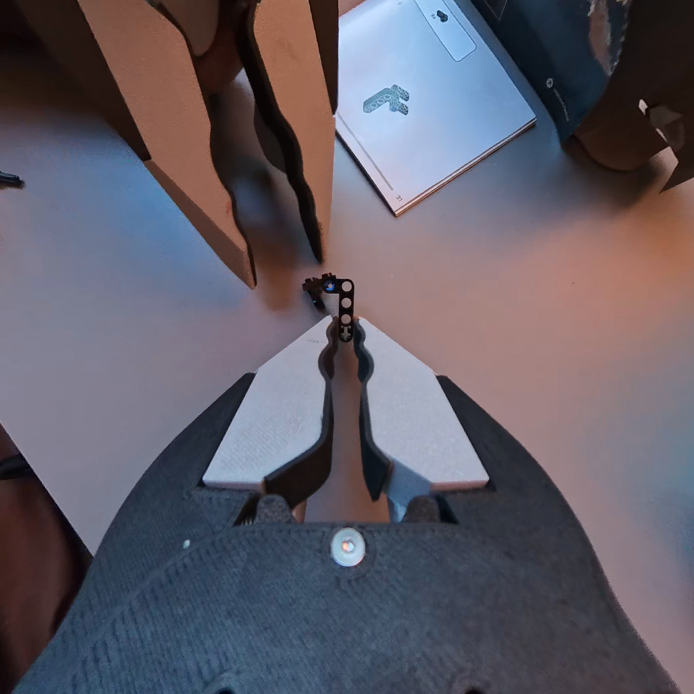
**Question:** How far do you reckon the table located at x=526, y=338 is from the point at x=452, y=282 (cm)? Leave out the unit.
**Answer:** 5.2

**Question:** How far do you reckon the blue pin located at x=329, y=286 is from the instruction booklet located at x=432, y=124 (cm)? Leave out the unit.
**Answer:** 12.4

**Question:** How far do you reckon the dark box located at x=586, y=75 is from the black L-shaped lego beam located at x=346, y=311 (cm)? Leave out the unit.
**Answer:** 16.7

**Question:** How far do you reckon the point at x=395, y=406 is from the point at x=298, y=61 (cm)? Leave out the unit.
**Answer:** 13.3

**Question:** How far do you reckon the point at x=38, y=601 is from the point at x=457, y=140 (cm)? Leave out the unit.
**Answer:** 38.4

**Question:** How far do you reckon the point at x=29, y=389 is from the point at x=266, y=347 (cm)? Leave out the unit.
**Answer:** 13.4

